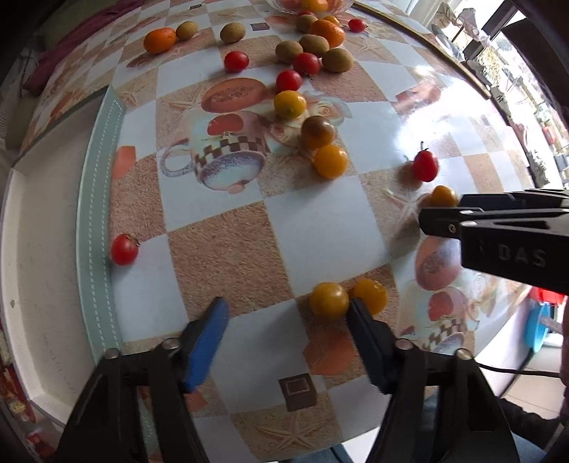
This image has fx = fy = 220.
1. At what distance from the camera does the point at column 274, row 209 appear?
13.1 cm, roughly.
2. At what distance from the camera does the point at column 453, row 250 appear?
13.5 cm, roughly.
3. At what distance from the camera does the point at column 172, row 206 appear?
12.7 cm, roughly.
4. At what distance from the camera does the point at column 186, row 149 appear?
13.2 cm, roughly.
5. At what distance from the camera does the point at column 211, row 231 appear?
12.7 cm, roughly.
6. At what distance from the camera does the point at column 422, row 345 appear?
12.0 cm, roughly.
